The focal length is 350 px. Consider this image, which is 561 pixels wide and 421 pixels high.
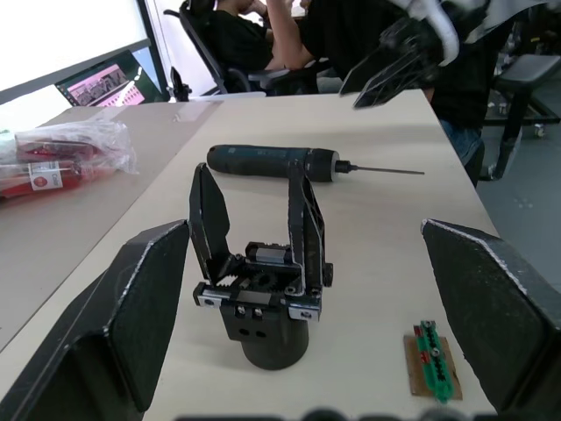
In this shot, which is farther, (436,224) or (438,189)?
(438,189)

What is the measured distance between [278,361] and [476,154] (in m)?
0.976

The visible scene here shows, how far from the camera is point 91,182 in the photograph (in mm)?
470

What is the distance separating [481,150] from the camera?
3.283 ft

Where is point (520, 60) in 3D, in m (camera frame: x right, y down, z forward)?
(0.621, -0.381, 0.868)

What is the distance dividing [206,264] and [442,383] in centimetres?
15.0

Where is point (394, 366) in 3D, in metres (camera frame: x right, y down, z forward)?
(0.075, 0.102, 0.220)

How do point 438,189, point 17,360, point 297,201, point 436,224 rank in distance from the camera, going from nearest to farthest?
point 436,224 → point 297,201 → point 17,360 → point 438,189

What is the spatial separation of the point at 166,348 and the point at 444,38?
1.105 ft

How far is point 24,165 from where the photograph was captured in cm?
43.0

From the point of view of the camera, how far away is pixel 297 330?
8.30 inches

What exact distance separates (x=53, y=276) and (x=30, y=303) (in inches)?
1.26

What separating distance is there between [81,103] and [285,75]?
2.023 ft

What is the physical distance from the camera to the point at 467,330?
7.9cm

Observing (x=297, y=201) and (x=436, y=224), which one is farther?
(x=297, y=201)

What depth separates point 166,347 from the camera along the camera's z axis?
7.9 centimetres

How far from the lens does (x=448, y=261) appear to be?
8.6 cm

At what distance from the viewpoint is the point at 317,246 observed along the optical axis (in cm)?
18.5

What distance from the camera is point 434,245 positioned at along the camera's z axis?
0.093 metres

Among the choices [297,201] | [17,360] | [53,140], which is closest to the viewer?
[297,201]

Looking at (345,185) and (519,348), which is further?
(345,185)

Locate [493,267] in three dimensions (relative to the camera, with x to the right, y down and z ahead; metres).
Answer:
(0.044, 0.012, 0.069)

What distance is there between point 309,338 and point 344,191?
192 mm
